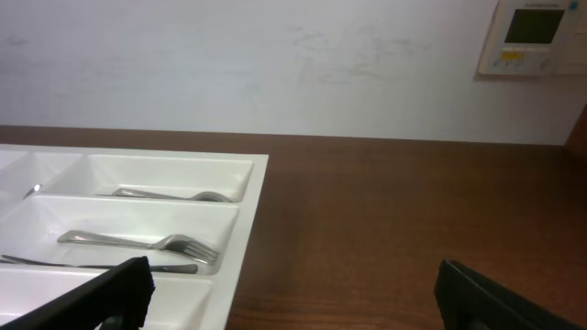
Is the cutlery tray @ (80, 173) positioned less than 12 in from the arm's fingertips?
No

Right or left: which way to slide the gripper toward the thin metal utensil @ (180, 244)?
Relative to the gripper, the thin metal utensil @ (180, 244) is on the left.

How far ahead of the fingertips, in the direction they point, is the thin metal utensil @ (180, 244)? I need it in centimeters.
In the gripper's forward direction, the gap from the tips to the thin metal utensil @ (180, 244) measures 18.7 cm.

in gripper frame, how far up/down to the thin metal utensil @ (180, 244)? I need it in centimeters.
The up/down offset of the thin metal utensil @ (180, 244) from the tool axis, in the gripper's frame, is 14.5 cm down.

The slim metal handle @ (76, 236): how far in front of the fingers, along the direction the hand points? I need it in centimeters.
The forward distance from the fingertips along the gripper's pointing direction to the slim metal handle @ (76, 236) is 19.8 cm.

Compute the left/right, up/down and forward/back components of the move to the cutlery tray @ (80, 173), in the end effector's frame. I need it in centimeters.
In the end effector's own frame, reaching the cutlery tray @ (80, 173) takes a move of 29.1 cm left, 10.9 cm down and 28.9 cm forward.

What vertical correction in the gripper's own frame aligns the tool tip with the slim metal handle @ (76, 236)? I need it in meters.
In the end effector's frame, the vertical correction needed to align with the slim metal handle @ (76, 236) is 0.145 m down.

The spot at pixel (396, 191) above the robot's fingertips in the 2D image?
Yes.

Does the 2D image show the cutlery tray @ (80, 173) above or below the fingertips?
The cutlery tray @ (80, 173) appears above the fingertips in the 2D image.

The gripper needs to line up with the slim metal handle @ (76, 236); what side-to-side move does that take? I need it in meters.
Centering the tool tip on the slim metal handle @ (76, 236) calls for a sideways translation of 0.246 m left.

